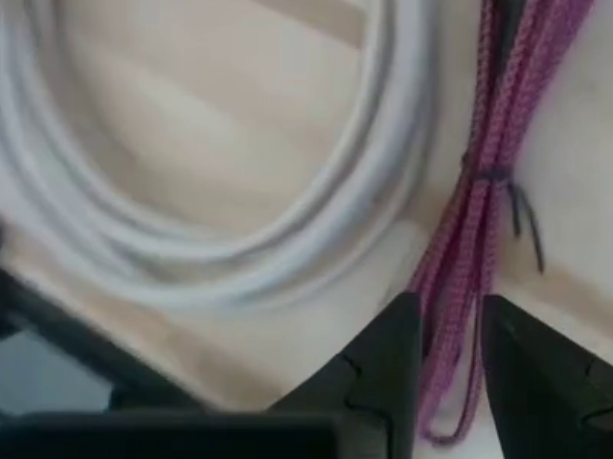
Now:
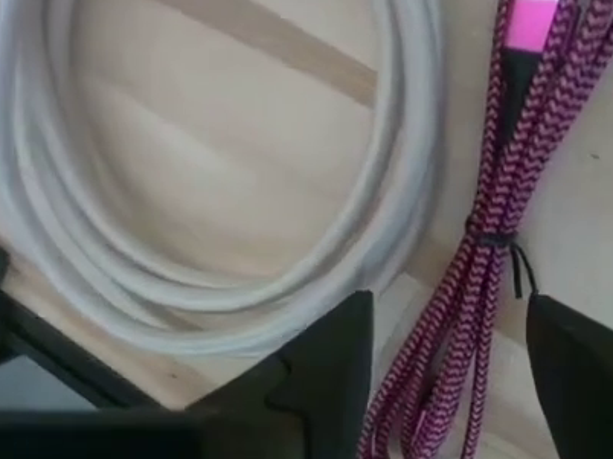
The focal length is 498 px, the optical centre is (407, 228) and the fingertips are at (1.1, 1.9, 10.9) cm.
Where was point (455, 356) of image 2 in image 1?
[455, 301]
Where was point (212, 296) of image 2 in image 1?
[201, 247]
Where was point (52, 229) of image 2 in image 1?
[40, 184]
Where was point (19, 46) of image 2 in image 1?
out of view
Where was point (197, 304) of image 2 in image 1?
[185, 254]
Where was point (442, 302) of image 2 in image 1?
[442, 242]
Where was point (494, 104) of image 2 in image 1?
[488, 32]
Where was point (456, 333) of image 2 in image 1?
[456, 275]
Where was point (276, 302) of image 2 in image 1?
[271, 251]
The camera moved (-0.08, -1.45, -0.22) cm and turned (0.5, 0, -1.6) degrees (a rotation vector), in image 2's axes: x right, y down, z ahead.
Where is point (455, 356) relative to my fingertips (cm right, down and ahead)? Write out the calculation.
In image 1: (455, 301)
Lens distortion: small
With the camera's turn undone = (455, 301) rotated by (-0.5, 0, 1.6) degrees = (453, 307)
Parallax in y = 307 − 356 = -49 px
Pixels from centre = 307 − 228 = 79 px
Depth = (focal length × move down − pixels from centre × move ahead) ÷ parallax = (498 × (-1.45) − 79 × (-0.22)) ÷ (-49) = (-722.1 − (-17.38)) ÷ (-49) = -704.72 ÷ (-49) = 14.4 cm
Right of the camera = (x − centre x) × depth ÷ focal length = (455 − 407) × 14.4 ÷ 498 = 1.4 cm
Down from the camera = (y − centre y) × depth ÷ focal length = (356 − 228) × 14.4 ÷ 498 = 3.7 cm
From the fingertips = (right, down, depth) − fingertips = (1.4, 3.7, 14.4) − (1.1, 1.9, 10.9) = (0.3, 1.8, 3.5) cm
If I closed now, would that point be between the fingertips? no
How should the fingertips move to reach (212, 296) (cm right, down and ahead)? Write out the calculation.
In image 1: (201, 247)
Lens distortion: small
With the camera's turn undone = (201, 247) rotated by (-0.5, 0, 1.6) degrees = (200, 246)
Parallax in y = 246 − 296 = -50 px
Pixels from centre = 246 − 228 = 18 px
Depth = (focal length × move down − pixels from centre × move ahead) ÷ parallax = (498 × (-1.45) − 18 × (-0.22)) ÷ (-50) = (-722.1 − (-3.96)) ÷ (-50) = -718.14 ÷ (-50) = 14.4 cm
Right of the camera = (x − centre x) × depth ÷ focal length = (212 − 407) × 14.4 ÷ 498 = -5.6 cm
Down from the camera = (y − centre y) × depth ÷ focal length = (296 − 228) × 14.4 ÷ 498 = 2.0 cm
From the fingertips = (right, down, depth) − fingertips = (-5.6, 2.0, 14.4) − (1.1, 1.9, 10.9) = (-6.7, 0.1, 3.5) cm
If I closed now, would that point be between the fingertips? no
